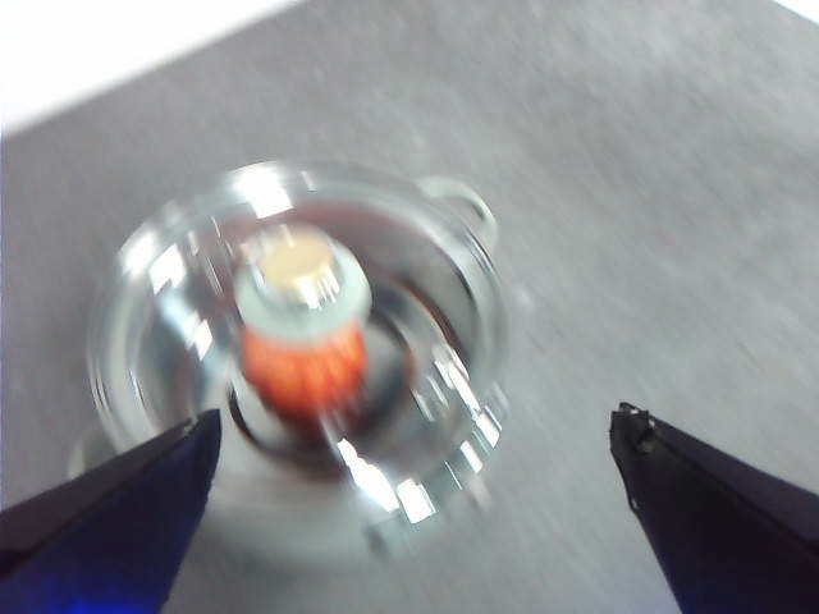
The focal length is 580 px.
The along-axis distance from the fingertips to the pot at (x=178, y=362) works out to 22.9 cm.
Measured sideways from the fingers, the position of the pot at (x=178, y=362) is 15.7 cm to the left.
